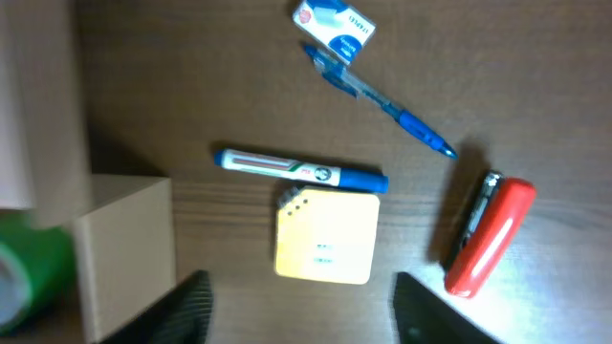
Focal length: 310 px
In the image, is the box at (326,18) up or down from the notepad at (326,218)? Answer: up
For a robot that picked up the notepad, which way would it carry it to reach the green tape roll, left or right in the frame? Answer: left
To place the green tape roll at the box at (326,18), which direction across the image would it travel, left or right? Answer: right
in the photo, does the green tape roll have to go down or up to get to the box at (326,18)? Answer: up
